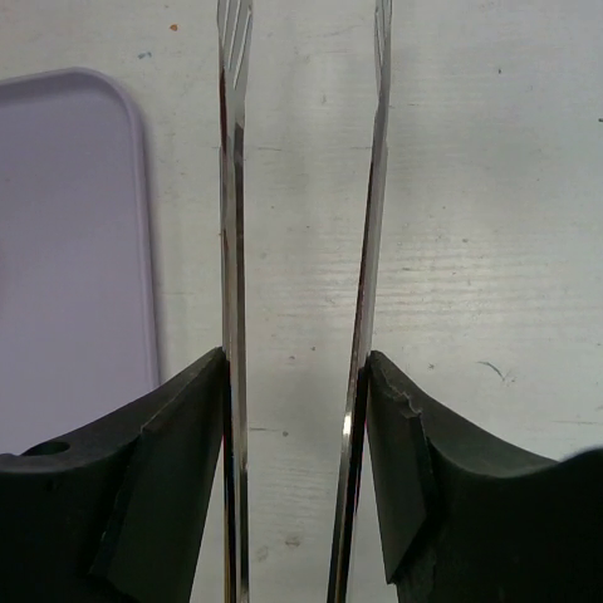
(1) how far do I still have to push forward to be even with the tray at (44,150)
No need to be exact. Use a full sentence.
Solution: Moving straight along its axis, the tool tip reaches the level of the tray at (44,150) after 0.14 m.
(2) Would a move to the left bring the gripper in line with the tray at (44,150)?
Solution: yes
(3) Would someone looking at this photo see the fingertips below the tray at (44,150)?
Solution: Yes.
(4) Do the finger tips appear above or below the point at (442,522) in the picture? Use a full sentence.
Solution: The finger tips appear above the point at (442,522) in the picture.
